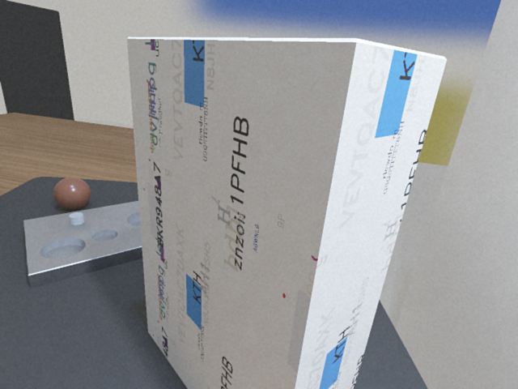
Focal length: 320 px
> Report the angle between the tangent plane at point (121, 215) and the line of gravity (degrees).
90°
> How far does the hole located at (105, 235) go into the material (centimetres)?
0.6 centimetres
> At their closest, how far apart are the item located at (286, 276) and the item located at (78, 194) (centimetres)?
23.9 centimetres
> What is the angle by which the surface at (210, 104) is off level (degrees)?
90°
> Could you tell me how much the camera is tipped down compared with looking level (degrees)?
22°
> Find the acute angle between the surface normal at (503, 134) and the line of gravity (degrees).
90°
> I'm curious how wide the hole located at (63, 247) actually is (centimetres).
3.9 centimetres
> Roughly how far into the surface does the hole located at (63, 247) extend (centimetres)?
0.9 centimetres
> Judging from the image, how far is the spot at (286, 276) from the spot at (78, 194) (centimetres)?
38.4 centimetres
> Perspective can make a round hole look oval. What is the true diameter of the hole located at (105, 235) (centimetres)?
2.5 centimetres
